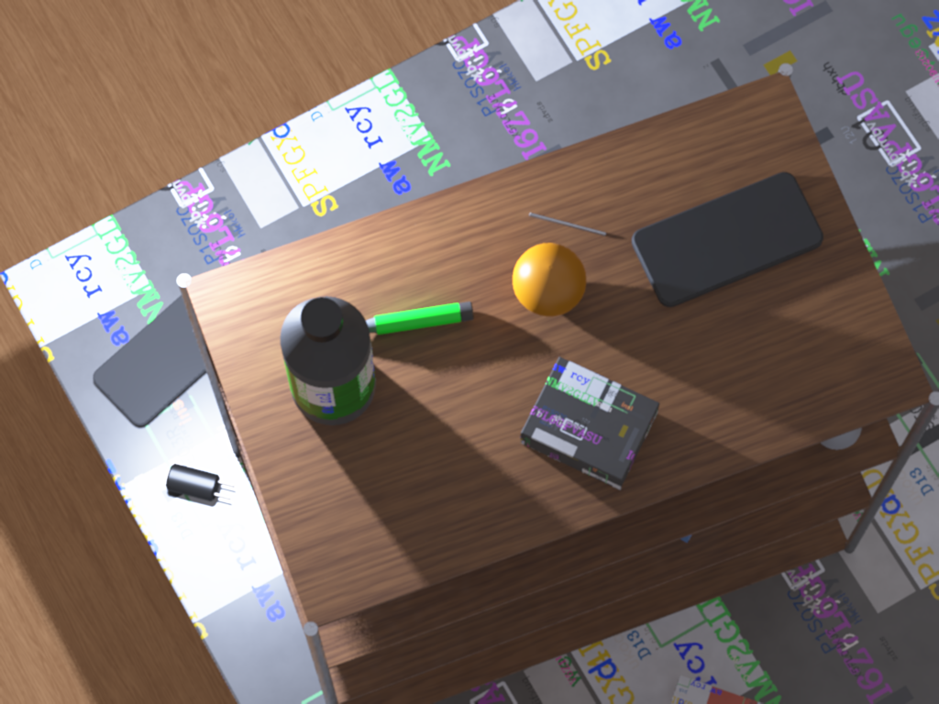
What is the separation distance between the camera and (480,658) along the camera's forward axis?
236.5 centimetres

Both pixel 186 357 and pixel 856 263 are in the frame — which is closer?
pixel 856 263

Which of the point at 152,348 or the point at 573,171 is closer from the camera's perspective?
the point at 573,171

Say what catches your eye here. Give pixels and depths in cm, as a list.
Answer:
- box [589,423]: 191.8 cm

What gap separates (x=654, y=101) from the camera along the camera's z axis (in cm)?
255.0

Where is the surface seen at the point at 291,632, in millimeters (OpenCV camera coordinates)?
(-167, 264, 2379)

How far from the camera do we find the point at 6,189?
10.637 ft

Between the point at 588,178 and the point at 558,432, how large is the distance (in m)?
0.22

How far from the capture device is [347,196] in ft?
8.26

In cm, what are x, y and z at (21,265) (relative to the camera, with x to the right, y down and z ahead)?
(-44.1, -8.5, 249.5)

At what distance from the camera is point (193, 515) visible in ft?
7.92

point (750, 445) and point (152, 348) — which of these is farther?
point (152, 348)

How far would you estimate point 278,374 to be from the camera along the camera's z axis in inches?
77.15

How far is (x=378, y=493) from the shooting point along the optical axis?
6.330 feet

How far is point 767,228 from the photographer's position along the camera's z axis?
78.28 inches

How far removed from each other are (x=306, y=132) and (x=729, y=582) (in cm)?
61.7

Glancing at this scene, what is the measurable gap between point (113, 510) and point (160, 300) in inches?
26.92

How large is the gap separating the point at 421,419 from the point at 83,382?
611 millimetres
